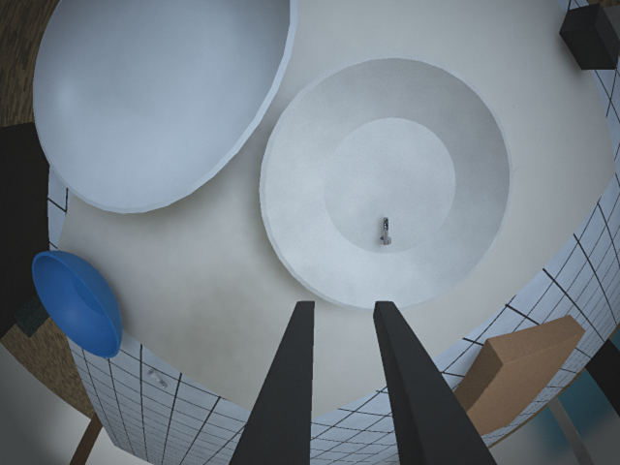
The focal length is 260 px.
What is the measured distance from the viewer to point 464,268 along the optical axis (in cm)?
14.9

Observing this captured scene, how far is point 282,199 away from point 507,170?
136 millimetres

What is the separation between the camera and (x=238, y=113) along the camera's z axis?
0.371 ft

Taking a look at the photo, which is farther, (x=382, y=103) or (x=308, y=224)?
(x=308, y=224)

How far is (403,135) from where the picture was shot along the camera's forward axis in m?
0.134

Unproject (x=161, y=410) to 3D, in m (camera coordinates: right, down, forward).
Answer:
(-0.225, 0.269, 0.279)

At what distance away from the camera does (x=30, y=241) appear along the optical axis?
1.995 feet

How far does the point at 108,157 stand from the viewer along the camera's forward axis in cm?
12.4

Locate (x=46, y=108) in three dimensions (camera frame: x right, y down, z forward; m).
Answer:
(-0.176, -0.083, 0.092)

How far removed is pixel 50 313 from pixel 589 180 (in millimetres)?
553

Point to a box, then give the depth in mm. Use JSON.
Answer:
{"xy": [515, 371], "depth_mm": 183}

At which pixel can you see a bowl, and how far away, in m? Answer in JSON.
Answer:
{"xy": [155, 92], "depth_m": 0.121}

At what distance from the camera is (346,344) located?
203 millimetres

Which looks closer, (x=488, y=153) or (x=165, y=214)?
(x=488, y=153)

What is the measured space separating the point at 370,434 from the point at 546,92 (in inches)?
17.71

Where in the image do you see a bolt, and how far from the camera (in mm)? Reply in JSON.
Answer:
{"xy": [386, 236], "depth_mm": 153}

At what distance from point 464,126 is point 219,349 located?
0.255 m

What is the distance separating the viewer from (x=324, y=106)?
0.383ft

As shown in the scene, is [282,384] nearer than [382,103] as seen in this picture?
Yes

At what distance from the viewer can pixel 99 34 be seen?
9.4 centimetres
